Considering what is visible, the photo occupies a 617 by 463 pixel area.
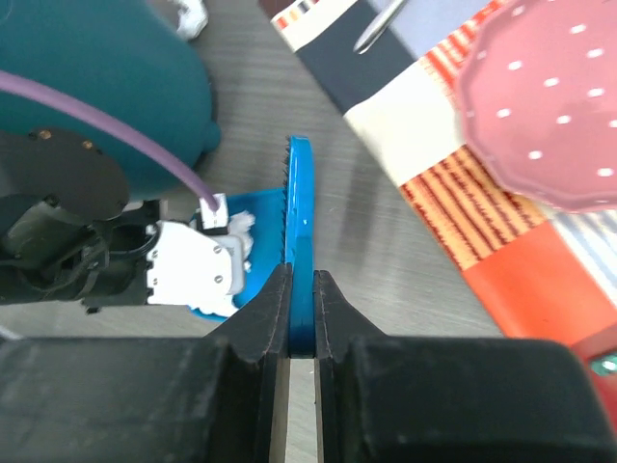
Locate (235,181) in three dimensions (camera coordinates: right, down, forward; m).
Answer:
(-0.081, -0.054, 0.414)

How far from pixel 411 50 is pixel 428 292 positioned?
226mm

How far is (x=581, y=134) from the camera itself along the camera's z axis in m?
0.294

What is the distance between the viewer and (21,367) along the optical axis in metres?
0.033

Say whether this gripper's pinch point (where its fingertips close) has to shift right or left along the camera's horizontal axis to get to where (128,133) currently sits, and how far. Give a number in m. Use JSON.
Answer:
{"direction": "left", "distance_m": 0.084}

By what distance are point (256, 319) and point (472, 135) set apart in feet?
0.949

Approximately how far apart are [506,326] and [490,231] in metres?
0.080

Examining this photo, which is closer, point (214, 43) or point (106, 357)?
point (106, 357)

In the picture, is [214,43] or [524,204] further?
[214,43]

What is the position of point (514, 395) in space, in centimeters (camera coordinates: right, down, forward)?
(1.7, 1.4, 3.1)

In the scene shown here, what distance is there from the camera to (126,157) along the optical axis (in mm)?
319

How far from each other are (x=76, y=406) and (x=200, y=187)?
19.5cm

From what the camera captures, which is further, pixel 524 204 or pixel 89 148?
pixel 524 204

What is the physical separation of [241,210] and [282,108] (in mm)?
117

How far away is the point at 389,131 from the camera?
35.4 cm

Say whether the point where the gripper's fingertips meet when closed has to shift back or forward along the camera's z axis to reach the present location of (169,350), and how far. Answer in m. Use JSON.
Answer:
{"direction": "back", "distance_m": 0.116}

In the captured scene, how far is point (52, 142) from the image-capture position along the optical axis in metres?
0.184

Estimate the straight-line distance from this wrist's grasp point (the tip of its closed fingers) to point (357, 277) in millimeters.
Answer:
219

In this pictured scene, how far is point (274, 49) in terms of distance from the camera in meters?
0.407

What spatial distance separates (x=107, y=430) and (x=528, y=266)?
0.340 meters

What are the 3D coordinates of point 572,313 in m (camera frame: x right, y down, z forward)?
(0.208, 0.066, 0.296)

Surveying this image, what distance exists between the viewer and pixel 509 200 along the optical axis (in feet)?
1.034

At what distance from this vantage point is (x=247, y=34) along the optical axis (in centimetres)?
42.0

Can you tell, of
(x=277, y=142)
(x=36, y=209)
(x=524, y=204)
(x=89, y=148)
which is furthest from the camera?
(x=277, y=142)

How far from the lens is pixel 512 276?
0.311m

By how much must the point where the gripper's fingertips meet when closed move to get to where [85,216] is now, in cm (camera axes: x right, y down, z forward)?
(-10.5, -2.5, 3.1)

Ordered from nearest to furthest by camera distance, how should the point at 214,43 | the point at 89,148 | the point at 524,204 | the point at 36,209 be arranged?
the point at 36,209 → the point at 89,148 → the point at 524,204 → the point at 214,43
